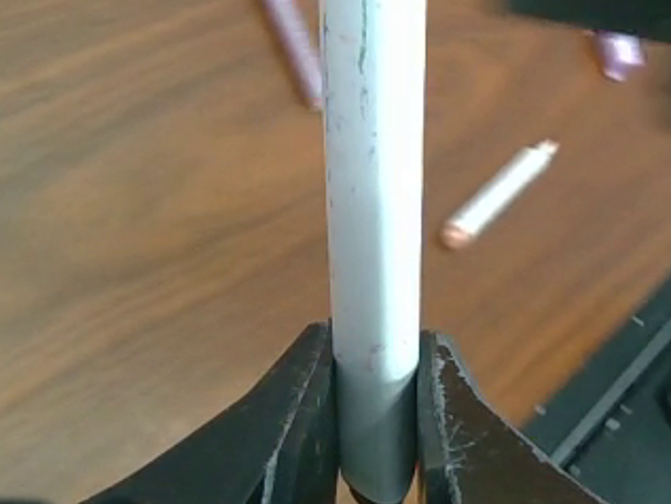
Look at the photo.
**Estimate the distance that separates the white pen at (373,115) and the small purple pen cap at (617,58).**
approx. 0.475 m

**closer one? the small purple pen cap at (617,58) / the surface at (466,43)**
the surface at (466,43)

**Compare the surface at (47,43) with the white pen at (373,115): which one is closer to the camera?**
the white pen at (373,115)

